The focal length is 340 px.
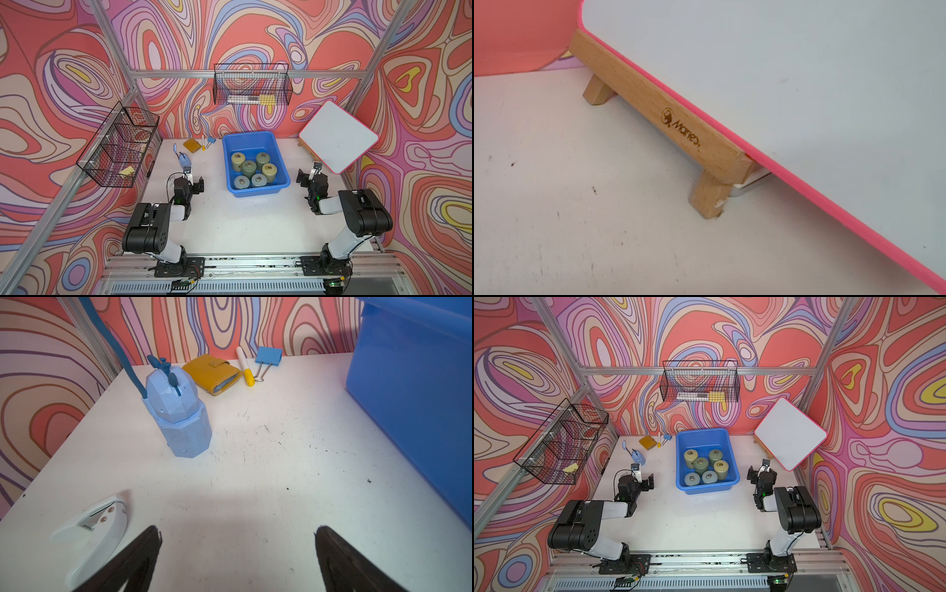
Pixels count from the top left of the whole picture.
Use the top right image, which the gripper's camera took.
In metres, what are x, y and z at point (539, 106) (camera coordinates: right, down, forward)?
(-0.165, -0.038, 0.307)

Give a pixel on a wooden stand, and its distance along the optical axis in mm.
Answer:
(657,114), 246 mm

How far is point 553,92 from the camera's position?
0.329 metres

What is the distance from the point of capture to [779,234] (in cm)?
25.0

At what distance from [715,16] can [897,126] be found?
4.90 inches

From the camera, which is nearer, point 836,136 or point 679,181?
point 836,136

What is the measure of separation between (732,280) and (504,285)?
0.136 m

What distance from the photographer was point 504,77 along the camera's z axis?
33.3cm

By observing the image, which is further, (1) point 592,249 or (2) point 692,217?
(2) point 692,217

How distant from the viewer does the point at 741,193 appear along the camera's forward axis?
0.269 m

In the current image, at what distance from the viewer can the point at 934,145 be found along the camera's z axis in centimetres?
18.5

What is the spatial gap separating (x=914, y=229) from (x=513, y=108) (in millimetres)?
307

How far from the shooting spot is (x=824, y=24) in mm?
213

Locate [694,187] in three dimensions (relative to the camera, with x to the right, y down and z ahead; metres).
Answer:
(-0.014, 0.029, 0.267)

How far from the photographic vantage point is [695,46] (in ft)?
0.828

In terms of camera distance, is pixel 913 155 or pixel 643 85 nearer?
pixel 913 155

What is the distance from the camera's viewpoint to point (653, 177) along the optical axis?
265 mm

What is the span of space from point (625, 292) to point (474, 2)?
13.17 inches
